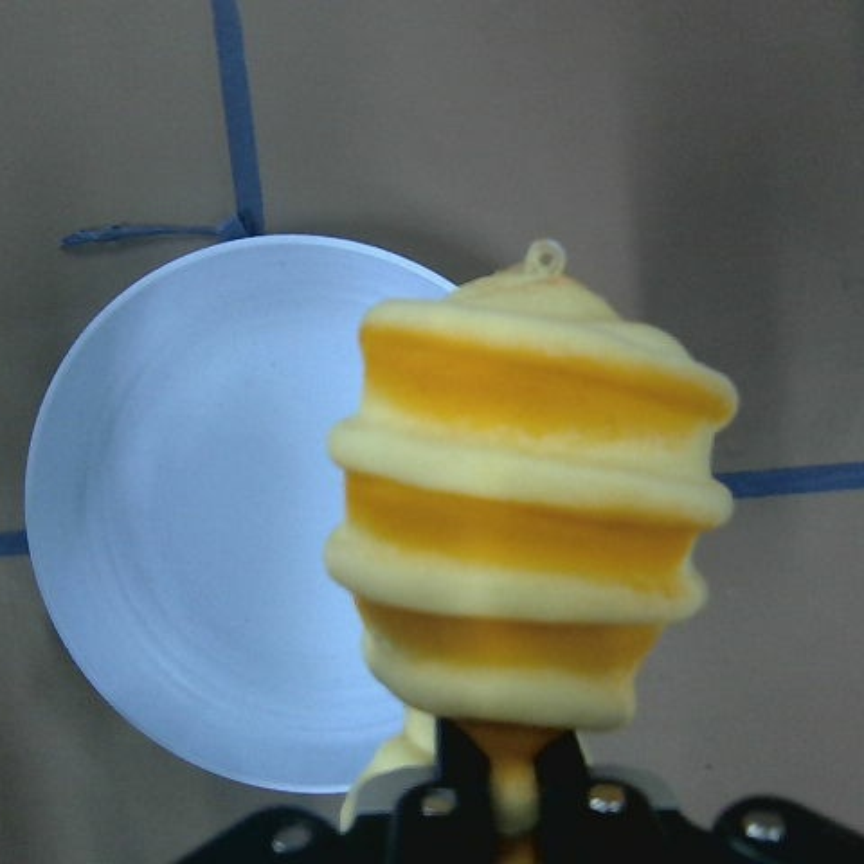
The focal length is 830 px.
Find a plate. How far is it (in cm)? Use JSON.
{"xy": [186, 499], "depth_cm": 32.2}
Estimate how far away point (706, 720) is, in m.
0.320
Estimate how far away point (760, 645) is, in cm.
31.4
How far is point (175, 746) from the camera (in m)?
0.308
